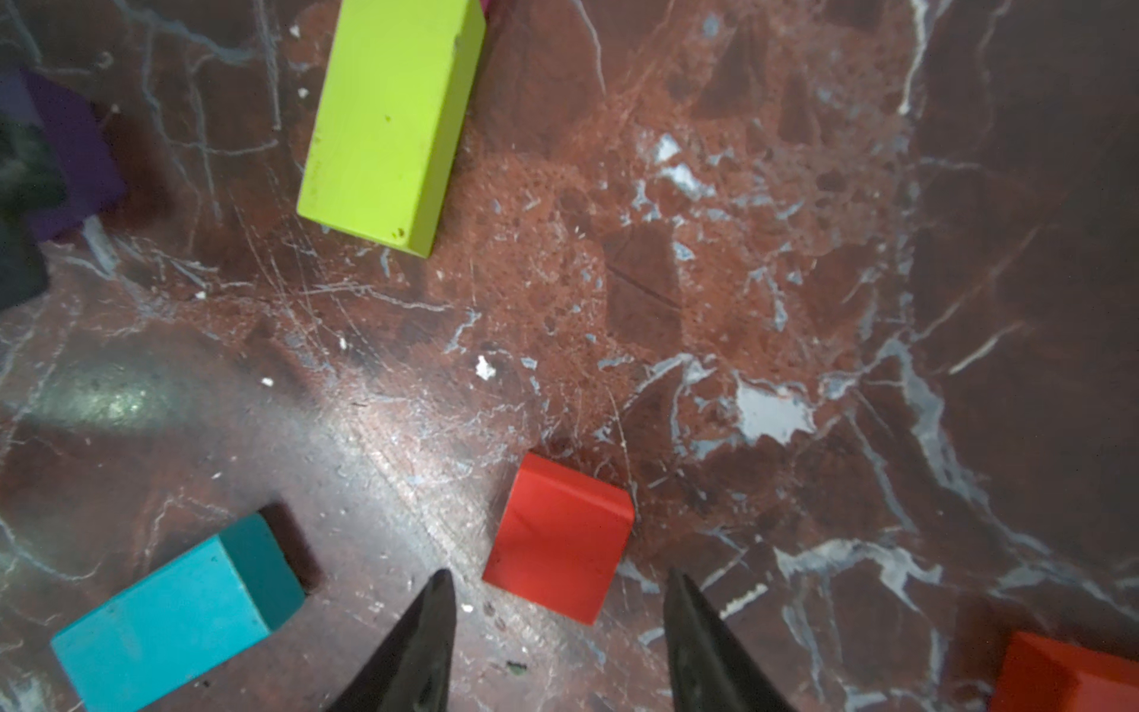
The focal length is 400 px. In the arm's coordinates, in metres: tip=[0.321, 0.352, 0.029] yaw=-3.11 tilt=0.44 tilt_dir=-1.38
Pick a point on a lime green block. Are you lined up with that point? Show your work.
Lime green block: at (405, 48)
Spot straight below the gripper: (560, 577)
Offset right in the image ≈ -0.036 m
Offset up in the image ≈ 0.118 m
Image right, in the arm's axes = (cos(yaw), sin(yaw)) = (cos(-3.11), sin(-3.11)) = (-1.000, -0.032)
Image up, in the arm's axes = (-sin(yaw), cos(yaw)) = (0.032, -1.000)
Move = offset right × image right + offset up × image up = -0.036 × (-1.000, -0.032) + 0.118 × (0.032, -1.000) = (0.040, -0.117) m
New position = tip + move = (0.321, 0.352) + (0.040, -0.117) = (0.361, 0.235) m
Length of the move = √(0.040² + (-0.117)²) = 0.124 m
Lined up (within 0.02 m)? 0.124 ≥ 0.02, so no
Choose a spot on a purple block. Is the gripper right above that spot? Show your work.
Purple block: at (92, 167)
Spot straight below the gripper: (560, 577)
Offset right in the image ≈ -0.129 m
Offset up in the image ≈ 0.099 m
Image right, in the arm's axes = (cos(yaw), sin(yaw)) = (cos(-3.11), sin(-3.11)) = (-1.000, -0.032)
Image up, in the arm's axes = (-sin(yaw), cos(yaw)) = (0.032, -1.000)
Move = offset right × image right + offset up × image up = -0.129 × (-1.000, -0.032) + 0.099 × (0.032, -1.000) = (0.132, -0.095) m
New position = tip + move = (0.321, 0.352) + (0.132, -0.095) = (0.453, 0.257) m
Length of the move = √(0.132² + (-0.095)²) = 0.163 m
Lined up (within 0.02 m)? 0.163 ≥ 0.02, so no
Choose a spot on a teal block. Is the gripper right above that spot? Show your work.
Teal block: at (211, 604)
Spot straight below the gripper: (560, 577)
Offset right in the image ≈ -0.093 m
Offset up in the image ≈ -0.011 m
Image right, in the arm's axes = (cos(yaw), sin(yaw)) = (cos(-3.11), sin(-3.11)) = (-1.000, -0.032)
Image up, in the arm's axes = (-sin(yaw), cos(yaw)) = (0.032, -1.000)
Move = offset right × image right + offset up × image up = -0.093 × (-1.000, -0.032) + (-0.011) × (0.032, -1.000) = (0.093, 0.014) m
New position = tip + move = (0.321, 0.352) + (0.093, 0.014) = (0.414, 0.366) m
Length of the move = √(0.093² + 0.014²) = 0.094 m
Lined up (within 0.02 m)? 0.094 ≥ 0.02, so no
